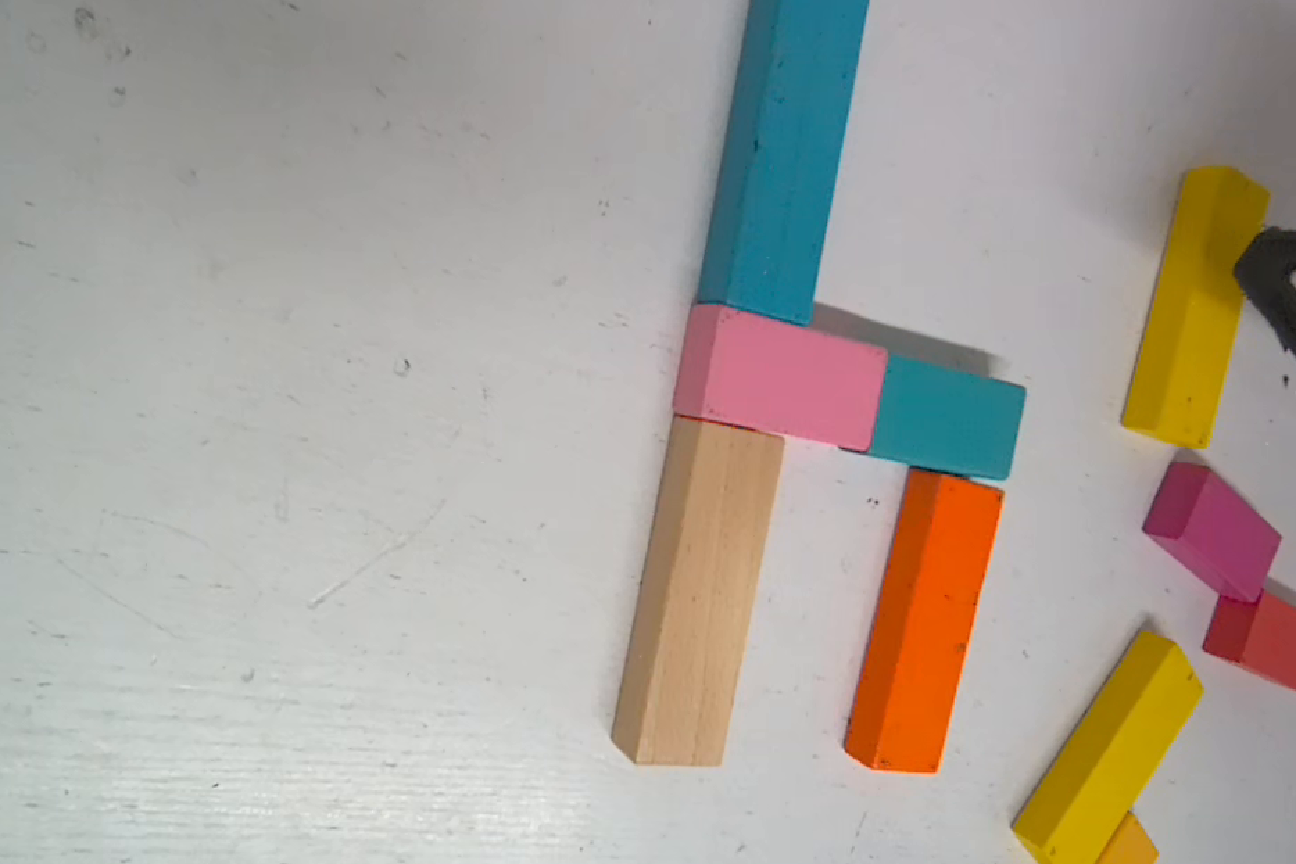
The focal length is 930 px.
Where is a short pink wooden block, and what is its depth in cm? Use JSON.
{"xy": [780, 379], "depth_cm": 25.6}
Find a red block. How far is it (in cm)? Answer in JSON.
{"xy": [1262, 634], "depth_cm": 37.1}
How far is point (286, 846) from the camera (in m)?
0.229
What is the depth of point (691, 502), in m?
0.252
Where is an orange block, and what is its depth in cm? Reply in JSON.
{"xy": [947, 517], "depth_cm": 29.1}
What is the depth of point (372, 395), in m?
0.224
